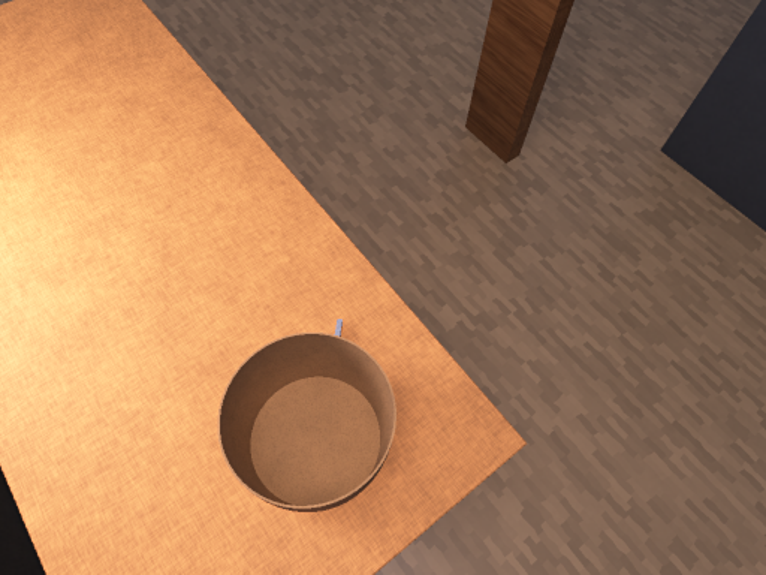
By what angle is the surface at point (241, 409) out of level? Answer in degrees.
83
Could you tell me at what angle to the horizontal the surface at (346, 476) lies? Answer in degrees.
0
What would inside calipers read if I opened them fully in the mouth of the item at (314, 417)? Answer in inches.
8
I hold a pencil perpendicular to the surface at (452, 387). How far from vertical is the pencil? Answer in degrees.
0
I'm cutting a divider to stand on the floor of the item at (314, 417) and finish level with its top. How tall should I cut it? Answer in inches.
5
